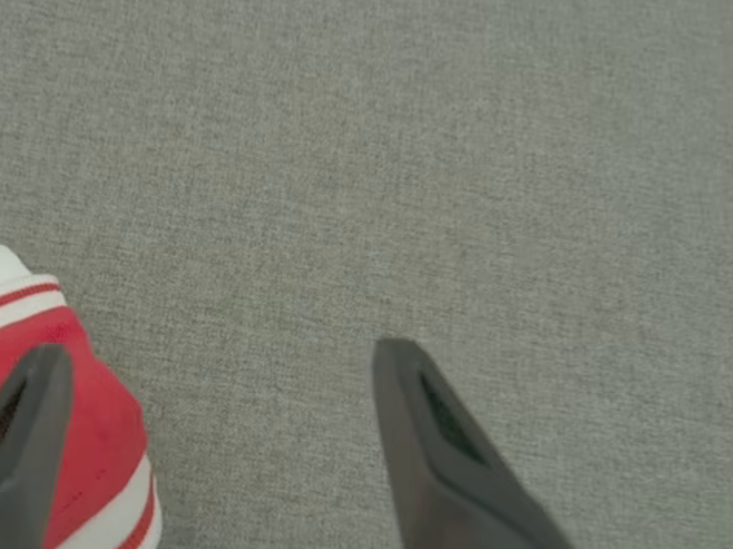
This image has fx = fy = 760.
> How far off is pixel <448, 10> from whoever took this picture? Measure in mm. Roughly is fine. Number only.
299
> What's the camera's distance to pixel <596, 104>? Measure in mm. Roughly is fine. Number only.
300
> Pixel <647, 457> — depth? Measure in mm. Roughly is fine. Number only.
239
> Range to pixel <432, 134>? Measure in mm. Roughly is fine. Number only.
266
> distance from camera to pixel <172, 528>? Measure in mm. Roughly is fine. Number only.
181
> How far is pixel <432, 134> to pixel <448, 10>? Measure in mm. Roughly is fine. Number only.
62
